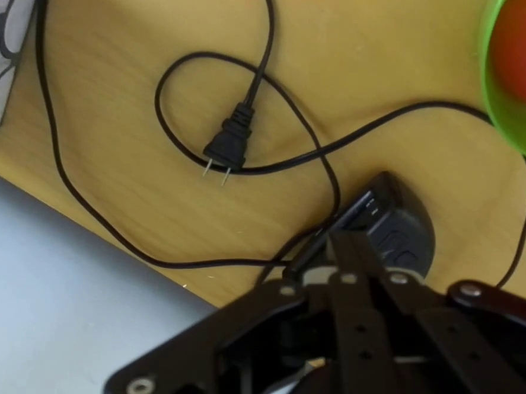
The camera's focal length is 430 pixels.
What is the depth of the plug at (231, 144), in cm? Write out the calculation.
True size ≈ 2.0 cm
Endpoints: (216, 134), (244, 154)
Size in pixels = √((244 − 216)² + (154 − 134)²) = 34 px
Depth = focal length × true size / size in pixels = 430 × 2.0 / 34 = 25.3 cm
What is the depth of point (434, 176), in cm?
27.0
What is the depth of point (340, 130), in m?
0.261
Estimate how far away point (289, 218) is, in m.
0.294
